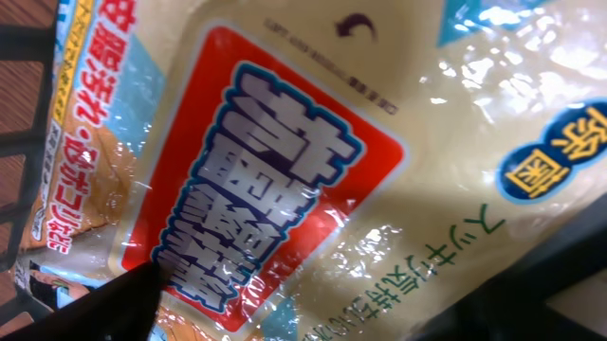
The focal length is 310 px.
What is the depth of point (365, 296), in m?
0.076
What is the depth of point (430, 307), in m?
0.075
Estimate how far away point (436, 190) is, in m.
0.061
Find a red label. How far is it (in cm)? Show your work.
Pixel: (275, 161)
Edge pixels: (166, 141), (322, 242)
Apparent span = √((322 - 166)² + (242 - 141)²) = 186 px
True span ≈ 4.2 cm
Distance from the camera = focal length · true span / apparent span = 310 · 4.2 / 186 = 7.0 cm
